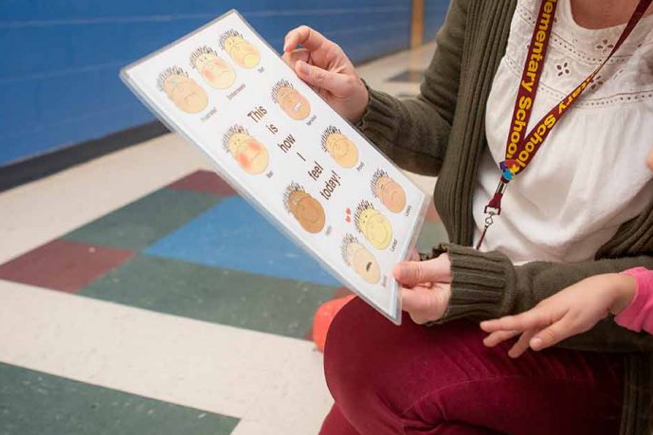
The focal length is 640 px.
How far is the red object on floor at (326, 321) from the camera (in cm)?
140.0
